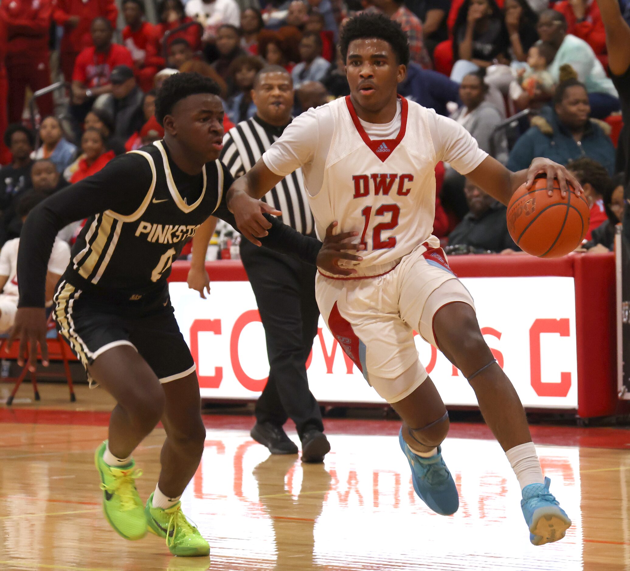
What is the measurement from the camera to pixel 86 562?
7.32 m

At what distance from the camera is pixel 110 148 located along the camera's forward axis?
2316 centimetres

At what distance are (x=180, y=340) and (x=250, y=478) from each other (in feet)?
9.51

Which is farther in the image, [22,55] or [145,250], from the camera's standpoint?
[22,55]

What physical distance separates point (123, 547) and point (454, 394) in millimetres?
6603

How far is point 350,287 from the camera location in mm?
8047

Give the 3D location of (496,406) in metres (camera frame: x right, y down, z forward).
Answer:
(0.61, 0.41, 6.86)

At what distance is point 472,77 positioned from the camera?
19.5 metres

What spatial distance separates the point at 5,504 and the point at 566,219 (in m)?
3.46

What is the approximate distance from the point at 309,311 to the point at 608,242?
3.43 metres

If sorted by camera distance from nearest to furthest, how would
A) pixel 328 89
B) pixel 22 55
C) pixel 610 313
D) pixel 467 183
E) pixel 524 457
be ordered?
pixel 524 457 → pixel 610 313 → pixel 467 183 → pixel 328 89 → pixel 22 55

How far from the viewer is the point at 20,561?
7.28m

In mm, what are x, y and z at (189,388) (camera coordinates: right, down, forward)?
(-493, 405, 7945)

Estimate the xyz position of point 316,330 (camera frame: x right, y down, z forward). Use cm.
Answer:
(1, 29, 1274)

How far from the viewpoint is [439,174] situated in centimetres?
1889

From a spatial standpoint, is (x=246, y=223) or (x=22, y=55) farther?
(x=22, y=55)

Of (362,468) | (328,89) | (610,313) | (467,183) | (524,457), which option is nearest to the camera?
(524,457)

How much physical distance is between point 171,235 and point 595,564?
2.11 metres

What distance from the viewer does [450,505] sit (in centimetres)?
825

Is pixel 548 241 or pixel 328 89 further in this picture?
pixel 328 89

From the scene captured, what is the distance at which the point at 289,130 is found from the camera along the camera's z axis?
7.96m

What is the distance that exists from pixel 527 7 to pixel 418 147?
1421 cm

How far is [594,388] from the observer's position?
1368 centimetres
